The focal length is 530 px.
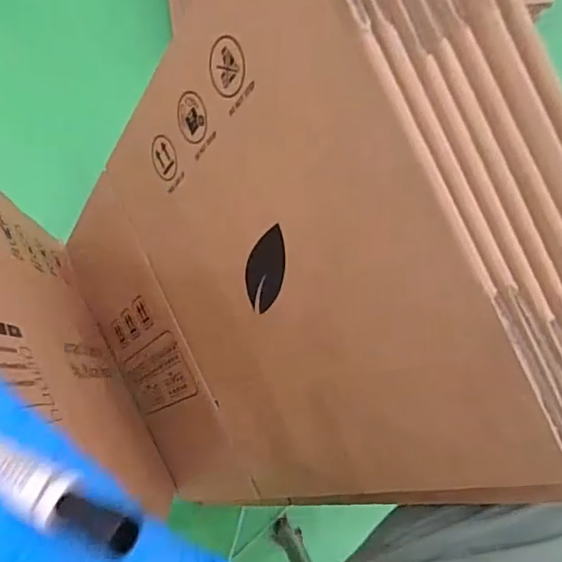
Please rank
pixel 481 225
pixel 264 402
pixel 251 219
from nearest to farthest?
1. pixel 481 225
2. pixel 251 219
3. pixel 264 402

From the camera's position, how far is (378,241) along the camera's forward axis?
0.380 m

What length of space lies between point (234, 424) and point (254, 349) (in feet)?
0.410

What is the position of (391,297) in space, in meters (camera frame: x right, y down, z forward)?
(0.076, 0.015, 0.380)

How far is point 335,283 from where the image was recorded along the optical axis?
41.7cm

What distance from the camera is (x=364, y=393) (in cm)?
42.7

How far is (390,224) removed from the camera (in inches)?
14.57

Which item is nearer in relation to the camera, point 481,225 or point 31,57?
point 481,225

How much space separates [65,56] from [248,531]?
2.612ft

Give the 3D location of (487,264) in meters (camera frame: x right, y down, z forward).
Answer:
(0.125, -0.007, 0.340)

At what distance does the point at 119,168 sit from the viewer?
60.6 centimetres

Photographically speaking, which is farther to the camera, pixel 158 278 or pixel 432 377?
pixel 158 278

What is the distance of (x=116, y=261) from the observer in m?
0.680

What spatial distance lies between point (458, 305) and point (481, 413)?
76 mm

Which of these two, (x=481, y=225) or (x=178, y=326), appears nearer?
(x=481, y=225)

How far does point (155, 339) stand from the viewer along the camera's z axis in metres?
0.669

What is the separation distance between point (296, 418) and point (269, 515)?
15.78 inches

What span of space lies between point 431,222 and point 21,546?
289 millimetres

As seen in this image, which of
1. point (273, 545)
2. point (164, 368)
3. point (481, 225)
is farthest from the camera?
point (273, 545)

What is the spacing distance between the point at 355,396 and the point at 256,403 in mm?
146

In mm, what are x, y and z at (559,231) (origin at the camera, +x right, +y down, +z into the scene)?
(173, -27, 355)

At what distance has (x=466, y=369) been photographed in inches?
14.02

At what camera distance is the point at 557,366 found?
33.6cm
